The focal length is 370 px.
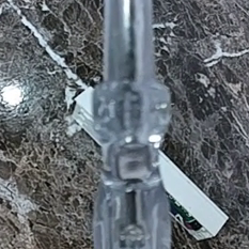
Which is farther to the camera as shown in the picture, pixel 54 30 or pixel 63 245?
pixel 54 30

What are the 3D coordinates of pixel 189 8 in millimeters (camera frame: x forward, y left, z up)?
(379, -71, 125)

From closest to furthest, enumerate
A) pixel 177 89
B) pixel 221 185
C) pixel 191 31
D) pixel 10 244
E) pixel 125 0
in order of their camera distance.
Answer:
pixel 125 0 < pixel 10 244 < pixel 221 185 < pixel 177 89 < pixel 191 31

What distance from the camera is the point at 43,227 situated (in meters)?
0.265

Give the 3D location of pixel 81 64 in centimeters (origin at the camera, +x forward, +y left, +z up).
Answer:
(32.2, 3.8, 5.3)

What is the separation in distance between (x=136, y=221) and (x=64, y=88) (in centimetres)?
26.2

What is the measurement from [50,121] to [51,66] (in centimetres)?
5.1

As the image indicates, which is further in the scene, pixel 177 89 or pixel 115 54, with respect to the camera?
pixel 177 89

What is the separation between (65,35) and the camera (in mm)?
329

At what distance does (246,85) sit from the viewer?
36.0cm

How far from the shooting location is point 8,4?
325mm

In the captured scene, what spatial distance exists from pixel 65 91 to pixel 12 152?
70 millimetres

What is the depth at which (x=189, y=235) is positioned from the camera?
0.290 metres

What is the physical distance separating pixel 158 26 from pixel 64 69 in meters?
0.109

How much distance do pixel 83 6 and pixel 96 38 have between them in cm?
4.0

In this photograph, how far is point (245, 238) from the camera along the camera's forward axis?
0.300 meters

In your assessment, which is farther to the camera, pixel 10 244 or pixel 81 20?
pixel 81 20

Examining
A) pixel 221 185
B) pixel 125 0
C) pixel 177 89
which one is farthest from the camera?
pixel 177 89

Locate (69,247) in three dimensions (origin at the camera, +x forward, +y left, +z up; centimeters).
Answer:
(26.4, 4.2, -9.3)

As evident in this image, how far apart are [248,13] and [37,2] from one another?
0.787ft

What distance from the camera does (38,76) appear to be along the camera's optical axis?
307 mm

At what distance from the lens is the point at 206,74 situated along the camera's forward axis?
13.85 inches

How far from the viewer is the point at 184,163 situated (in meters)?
0.312
